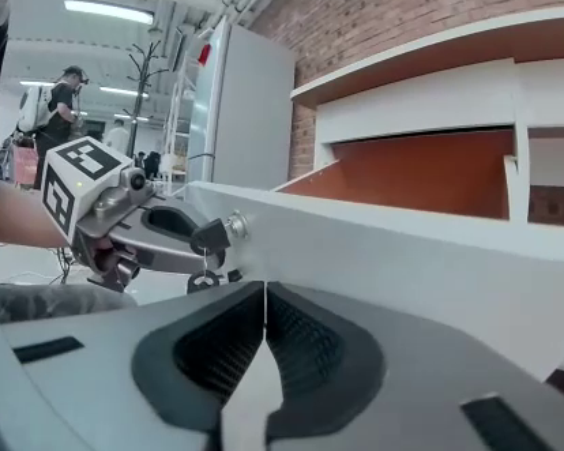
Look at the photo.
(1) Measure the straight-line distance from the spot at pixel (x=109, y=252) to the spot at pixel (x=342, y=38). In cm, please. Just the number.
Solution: 144.3
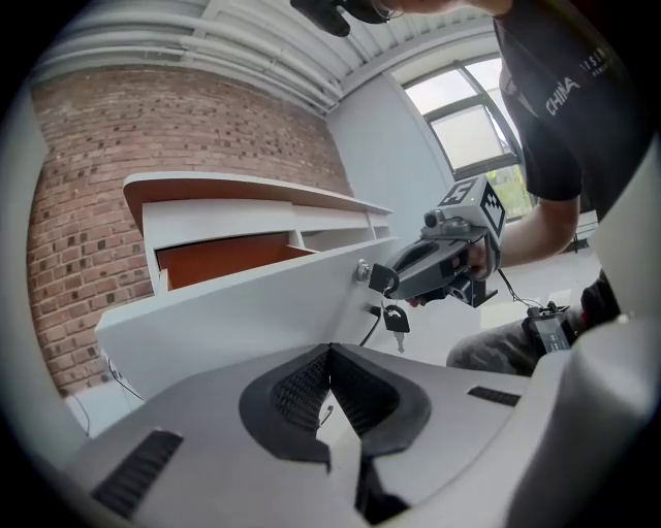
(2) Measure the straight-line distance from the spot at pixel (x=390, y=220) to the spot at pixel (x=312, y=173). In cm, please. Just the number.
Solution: 105.3
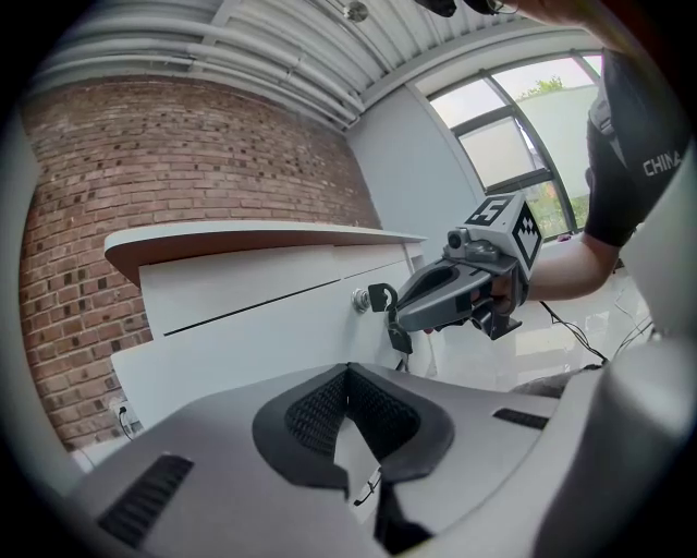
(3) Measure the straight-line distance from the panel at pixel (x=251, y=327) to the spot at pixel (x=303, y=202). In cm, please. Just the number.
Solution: 113.0
